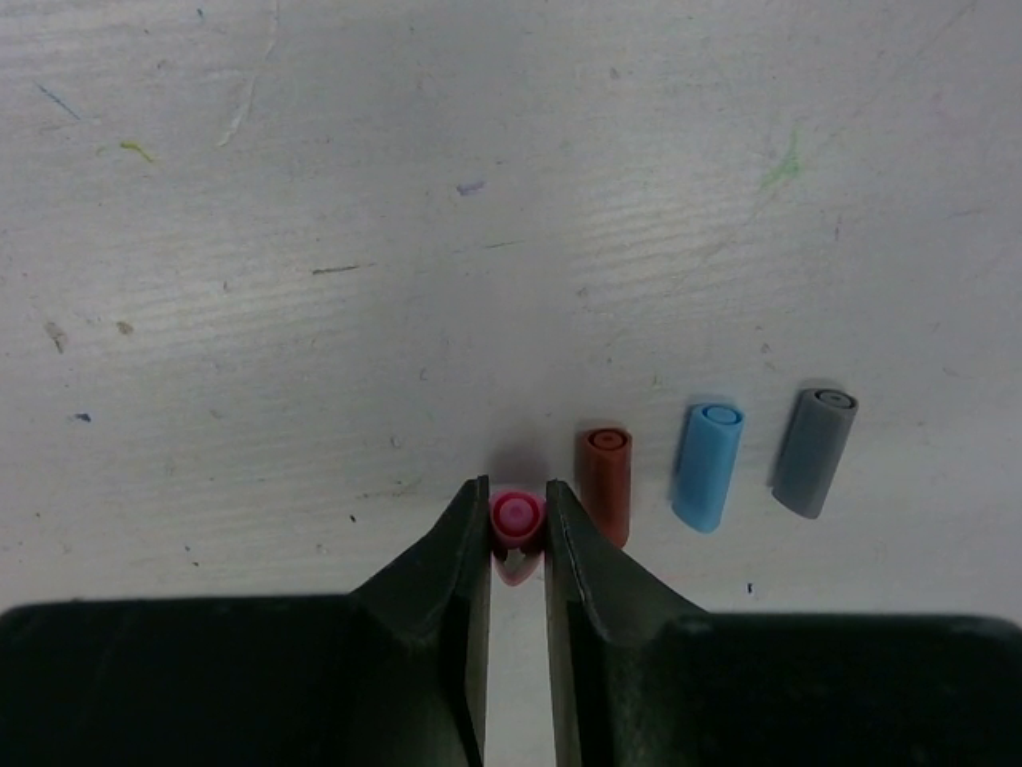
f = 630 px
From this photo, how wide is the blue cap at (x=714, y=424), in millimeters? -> 12 mm
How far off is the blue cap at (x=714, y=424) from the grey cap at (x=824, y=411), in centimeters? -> 2.6 cm
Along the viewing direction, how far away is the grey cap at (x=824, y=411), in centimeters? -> 14.4 cm
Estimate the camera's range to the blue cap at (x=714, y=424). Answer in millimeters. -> 144 mm
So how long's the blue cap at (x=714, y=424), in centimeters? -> 3.1 cm
